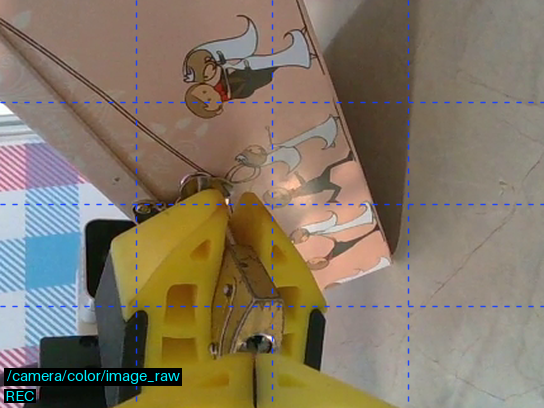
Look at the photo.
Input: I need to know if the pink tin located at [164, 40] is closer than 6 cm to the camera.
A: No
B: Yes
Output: A: No
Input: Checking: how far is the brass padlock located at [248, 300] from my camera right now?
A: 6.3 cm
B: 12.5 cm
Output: B: 12.5 cm
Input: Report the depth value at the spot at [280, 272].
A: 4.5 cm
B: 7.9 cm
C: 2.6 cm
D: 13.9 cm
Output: D: 13.9 cm
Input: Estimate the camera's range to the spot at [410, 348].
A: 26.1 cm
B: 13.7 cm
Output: A: 26.1 cm
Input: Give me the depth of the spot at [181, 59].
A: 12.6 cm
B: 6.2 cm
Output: A: 12.6 cm
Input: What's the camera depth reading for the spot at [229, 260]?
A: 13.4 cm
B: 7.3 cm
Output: A: 13.4 cm
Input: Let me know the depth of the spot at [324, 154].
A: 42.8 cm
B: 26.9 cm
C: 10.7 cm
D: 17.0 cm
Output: D: 17.0 cm
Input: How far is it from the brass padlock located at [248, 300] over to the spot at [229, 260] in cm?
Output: 1.4 cm.
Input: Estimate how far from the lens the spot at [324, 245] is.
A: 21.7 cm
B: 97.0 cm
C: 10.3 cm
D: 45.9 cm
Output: A: 21.7 cm
